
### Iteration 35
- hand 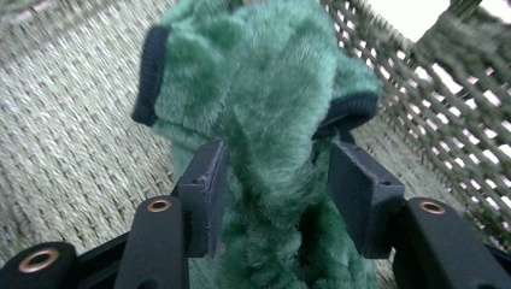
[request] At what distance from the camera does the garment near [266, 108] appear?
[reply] 10.1 cm.
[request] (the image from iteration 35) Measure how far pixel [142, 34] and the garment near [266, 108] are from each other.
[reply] 17.7 cm.

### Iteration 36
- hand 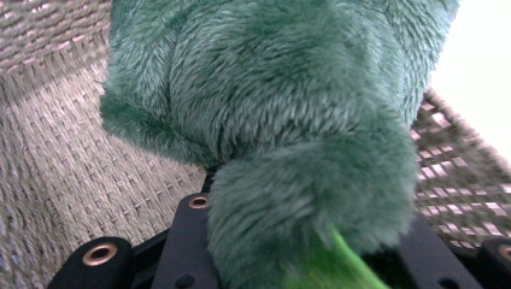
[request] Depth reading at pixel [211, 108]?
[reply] 7.3 cm.
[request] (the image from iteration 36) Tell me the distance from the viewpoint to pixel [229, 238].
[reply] 6.2 cm.
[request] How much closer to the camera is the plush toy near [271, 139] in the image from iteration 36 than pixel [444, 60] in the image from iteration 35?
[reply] 5.3 cm.
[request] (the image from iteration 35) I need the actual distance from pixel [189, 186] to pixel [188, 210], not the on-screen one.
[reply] 0.7 cm.
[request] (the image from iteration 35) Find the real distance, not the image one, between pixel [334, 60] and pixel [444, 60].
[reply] 6.0 cm.
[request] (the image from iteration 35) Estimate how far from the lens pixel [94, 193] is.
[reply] 19.2 cm.
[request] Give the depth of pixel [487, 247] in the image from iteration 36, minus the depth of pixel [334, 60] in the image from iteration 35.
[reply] -3.6 cm.
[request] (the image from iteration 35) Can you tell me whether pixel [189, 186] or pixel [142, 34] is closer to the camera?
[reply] Pixel [189, 186].
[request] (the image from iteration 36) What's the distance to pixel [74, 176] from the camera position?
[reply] 23.8 cm.
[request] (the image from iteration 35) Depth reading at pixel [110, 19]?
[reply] 22.7 cm.
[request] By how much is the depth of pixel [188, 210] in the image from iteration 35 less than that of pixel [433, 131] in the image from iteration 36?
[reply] 8.1 cm.
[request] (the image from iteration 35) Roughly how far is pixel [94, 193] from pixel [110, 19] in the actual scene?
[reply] 14.9 cm.
